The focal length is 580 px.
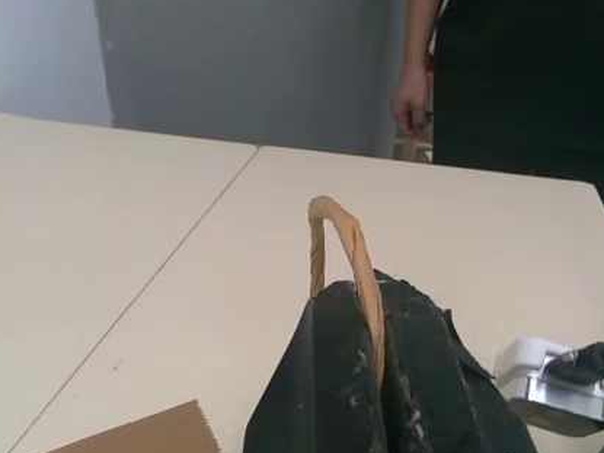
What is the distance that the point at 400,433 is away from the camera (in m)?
0.060

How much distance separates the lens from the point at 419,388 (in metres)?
0.063

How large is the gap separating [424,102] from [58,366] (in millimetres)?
724

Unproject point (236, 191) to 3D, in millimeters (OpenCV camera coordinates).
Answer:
(-70, -37, 622)

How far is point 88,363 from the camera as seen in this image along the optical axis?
387 mm

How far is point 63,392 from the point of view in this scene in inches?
14.31

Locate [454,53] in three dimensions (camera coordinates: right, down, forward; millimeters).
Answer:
(237, -268, 894)

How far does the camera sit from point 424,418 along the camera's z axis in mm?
59

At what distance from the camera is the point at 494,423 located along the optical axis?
0.061 m

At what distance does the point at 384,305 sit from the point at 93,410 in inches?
12.75

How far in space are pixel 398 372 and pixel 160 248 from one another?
47.3 cm

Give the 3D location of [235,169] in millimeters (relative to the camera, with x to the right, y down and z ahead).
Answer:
(-77, -66, 675)

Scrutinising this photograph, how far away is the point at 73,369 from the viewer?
382 millimetres

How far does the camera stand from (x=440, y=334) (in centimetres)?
7.1

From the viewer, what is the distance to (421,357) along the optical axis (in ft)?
0.220
